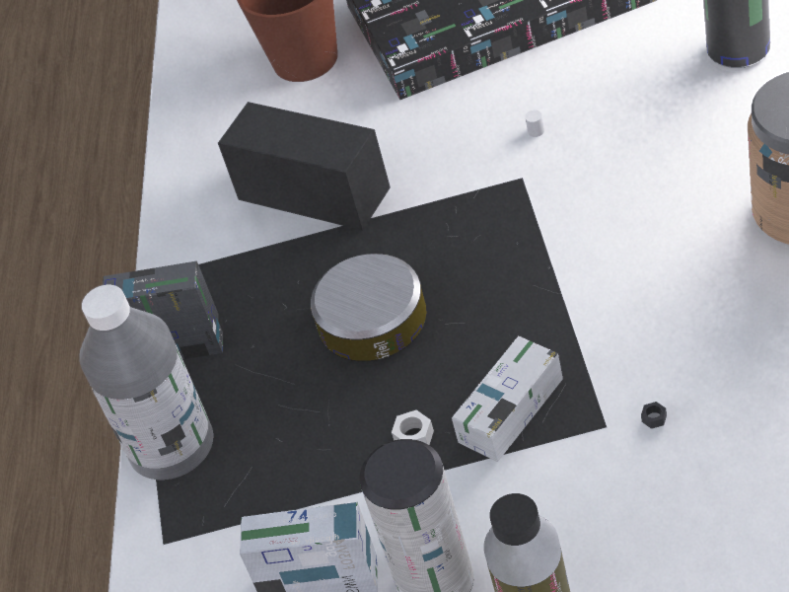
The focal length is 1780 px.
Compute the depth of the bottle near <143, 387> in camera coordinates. ~4.0 feet
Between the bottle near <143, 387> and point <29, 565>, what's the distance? ~4.1 feet
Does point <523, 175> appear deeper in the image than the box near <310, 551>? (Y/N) Y
